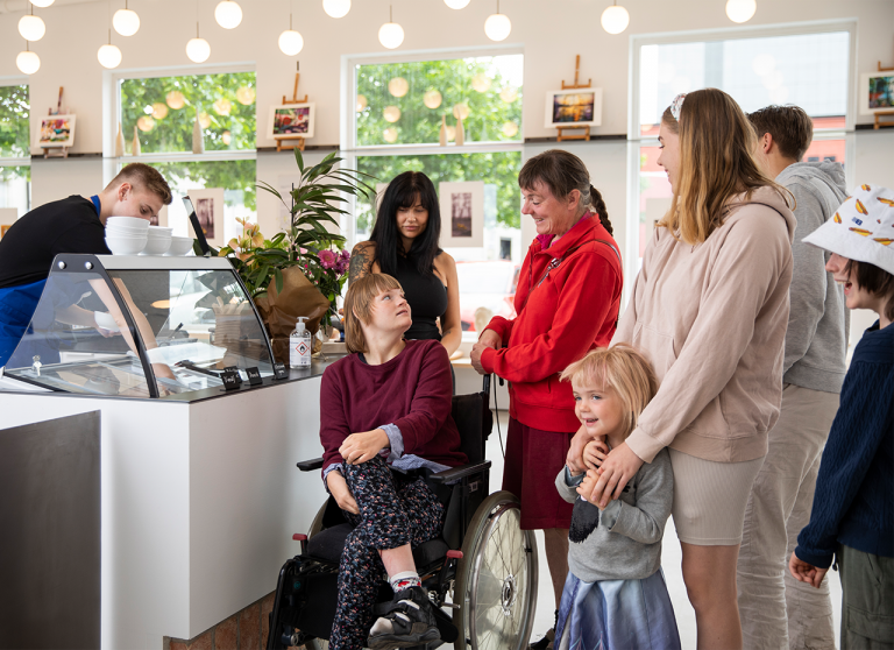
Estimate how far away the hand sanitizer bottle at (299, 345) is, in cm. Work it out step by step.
Endpoints: (300, 316), (299, 367)
Real span ≈ 17.9 cm
Apparent span = √((300 - 299)² + (367 - 316)²) = 51 px
Focal length ≈ 740 px
Depth = focal length × real span / apparent span = 740 × 17.9 / 51 = 259.7 cm
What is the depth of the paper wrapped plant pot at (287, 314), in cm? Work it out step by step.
Endpoints: (328, 299), (274, 355)
Real span ≈ 28.0 cm
Apparent span = √((328 - 274)² + (355 - 299)²) = 78 px
Depth = focal length × real span / apparent span = 740 × 28.0 / 78 = 265.6 cm
